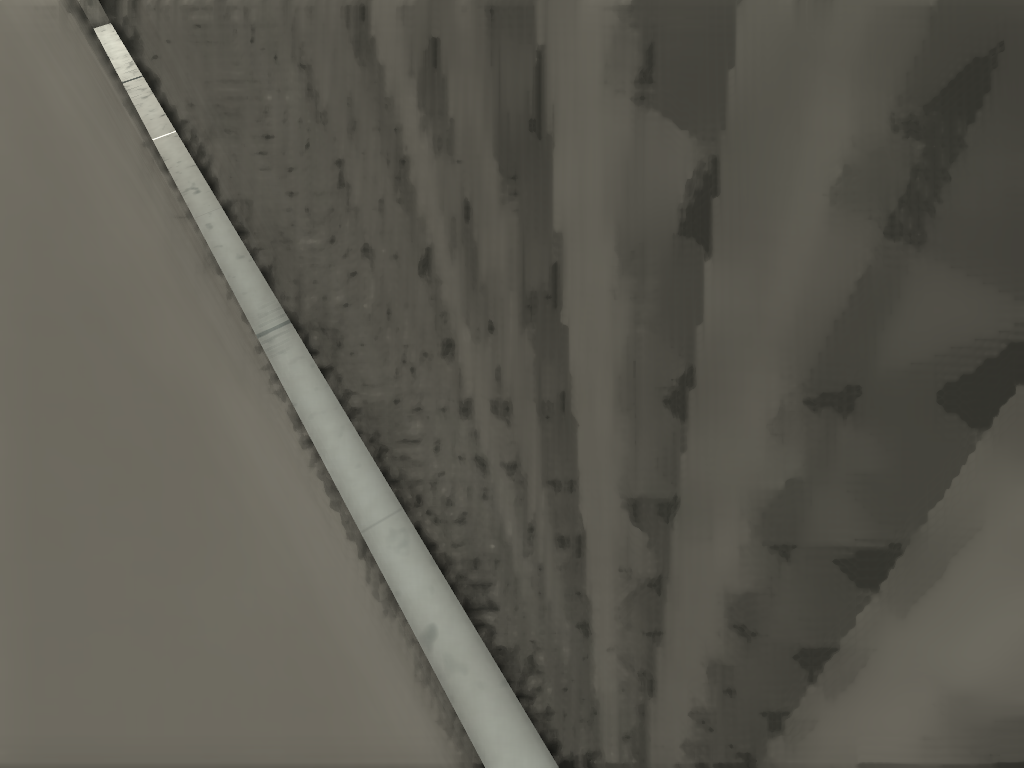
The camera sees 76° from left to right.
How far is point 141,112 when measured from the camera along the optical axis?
2.362 meters

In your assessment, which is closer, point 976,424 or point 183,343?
point 976,424

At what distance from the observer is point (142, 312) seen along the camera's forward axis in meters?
0.181

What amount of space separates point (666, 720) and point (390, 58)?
222 mm

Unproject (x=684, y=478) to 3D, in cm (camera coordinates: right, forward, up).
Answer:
(3.3, 12.5, -1.8)

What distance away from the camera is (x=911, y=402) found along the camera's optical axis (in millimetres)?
69

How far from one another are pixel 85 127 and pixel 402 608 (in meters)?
0.851

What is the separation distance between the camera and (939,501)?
2.85 inches

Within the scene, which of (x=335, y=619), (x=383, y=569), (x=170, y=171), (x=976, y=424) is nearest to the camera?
(x=976, y=424)

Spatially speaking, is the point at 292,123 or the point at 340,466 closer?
the point at 292,123

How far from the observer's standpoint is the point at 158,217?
44.8 centimetres

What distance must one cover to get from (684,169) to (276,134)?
329 millimetres

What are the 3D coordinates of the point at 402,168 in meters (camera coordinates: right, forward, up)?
(-0.031, 0.186, 0.061)

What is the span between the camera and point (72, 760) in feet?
0.158

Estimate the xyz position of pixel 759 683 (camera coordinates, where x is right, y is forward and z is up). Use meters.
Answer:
(0.053, 0.141, -0.064)

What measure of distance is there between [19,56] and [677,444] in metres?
0.245

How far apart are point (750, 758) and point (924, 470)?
0.433ft

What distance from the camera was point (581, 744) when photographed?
493mm

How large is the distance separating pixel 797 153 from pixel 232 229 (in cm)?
192.5

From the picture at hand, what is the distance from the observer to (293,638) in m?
0.144

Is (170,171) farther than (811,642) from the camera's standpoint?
Yes

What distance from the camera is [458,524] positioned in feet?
1.641

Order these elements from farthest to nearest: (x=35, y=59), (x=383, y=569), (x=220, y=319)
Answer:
(x=383, y=569)
(x=220, y=319)
(x=35, y=59)
